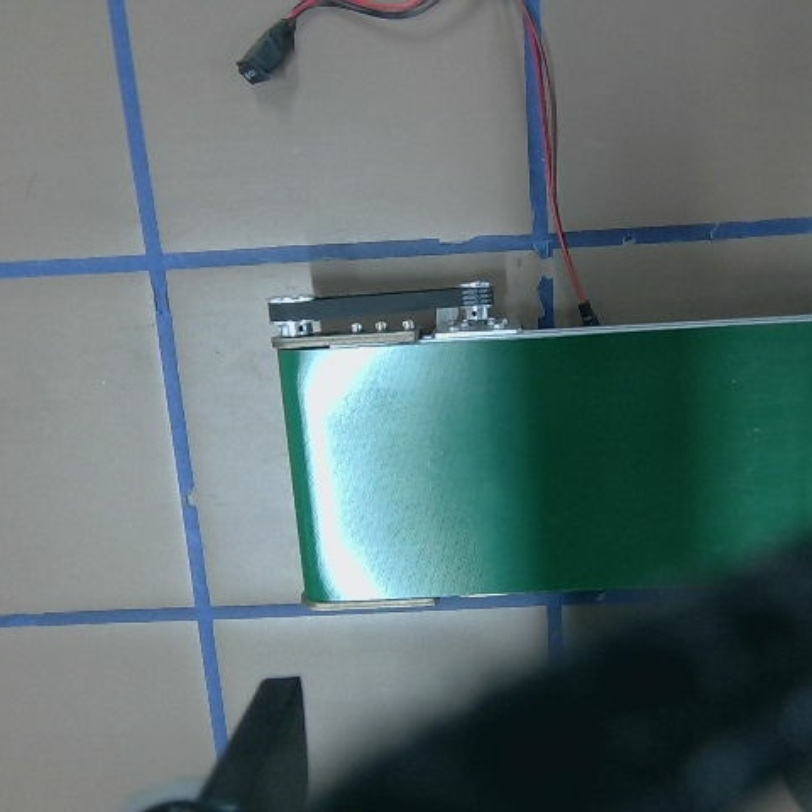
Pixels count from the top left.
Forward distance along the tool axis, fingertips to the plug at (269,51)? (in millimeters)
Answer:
307 millimeters.
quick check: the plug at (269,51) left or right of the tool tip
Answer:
Left.
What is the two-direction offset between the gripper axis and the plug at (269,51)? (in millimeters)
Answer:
Left 130 millimeters, up 225 millimeters.
